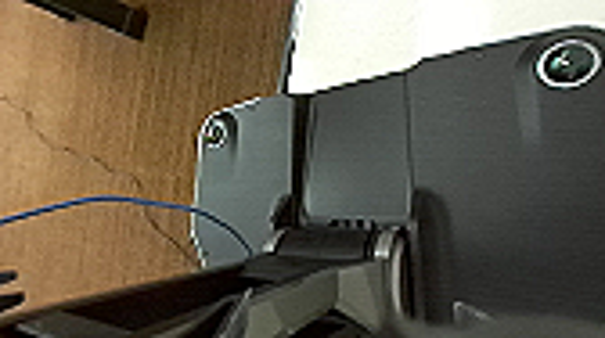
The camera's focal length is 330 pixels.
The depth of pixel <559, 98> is 36.2 centimeters.
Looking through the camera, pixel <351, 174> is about 51.7 centimeters away.
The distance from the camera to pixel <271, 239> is 47.0 centimeters.
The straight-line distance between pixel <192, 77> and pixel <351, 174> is 82.3 centimeters.
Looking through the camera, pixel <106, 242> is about 127.5 centimeters away.
